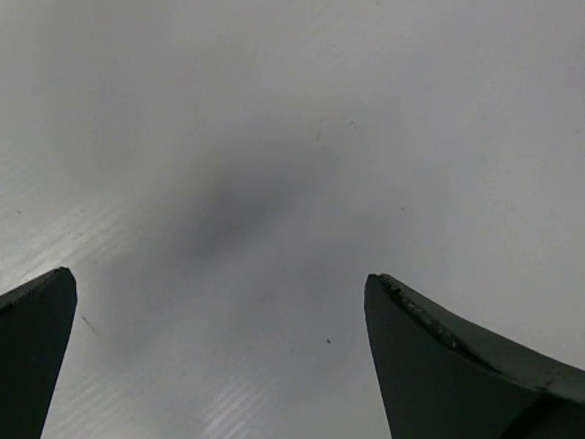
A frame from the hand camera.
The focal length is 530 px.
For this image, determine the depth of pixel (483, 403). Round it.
3 inches
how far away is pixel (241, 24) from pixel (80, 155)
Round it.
5 inches
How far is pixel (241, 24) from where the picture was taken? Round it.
12 inches
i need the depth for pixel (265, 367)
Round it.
11 inches
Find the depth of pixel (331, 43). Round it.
12 inches
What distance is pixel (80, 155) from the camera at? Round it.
10 inches
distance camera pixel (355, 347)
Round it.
12 inches
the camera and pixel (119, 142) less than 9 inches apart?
nope
